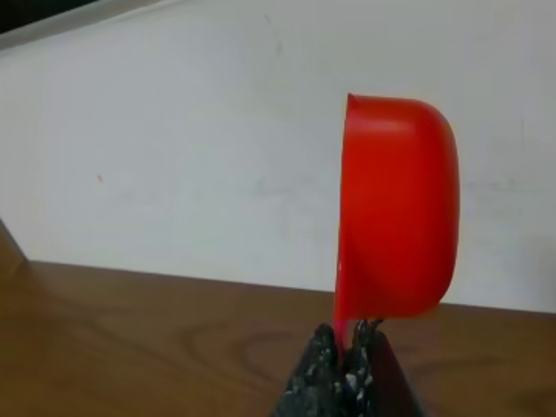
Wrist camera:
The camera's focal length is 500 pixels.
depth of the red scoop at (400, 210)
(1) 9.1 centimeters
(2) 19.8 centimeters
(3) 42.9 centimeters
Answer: (1)
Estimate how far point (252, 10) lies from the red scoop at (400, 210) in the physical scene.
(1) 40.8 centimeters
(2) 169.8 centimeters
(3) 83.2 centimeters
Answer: (1)
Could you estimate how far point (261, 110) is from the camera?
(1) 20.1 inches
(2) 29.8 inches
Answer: (1)
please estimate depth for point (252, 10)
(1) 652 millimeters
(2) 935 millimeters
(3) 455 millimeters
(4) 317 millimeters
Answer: (3)
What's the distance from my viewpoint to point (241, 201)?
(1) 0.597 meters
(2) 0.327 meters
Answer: (1)
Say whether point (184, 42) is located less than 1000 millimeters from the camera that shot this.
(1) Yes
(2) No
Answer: (1)
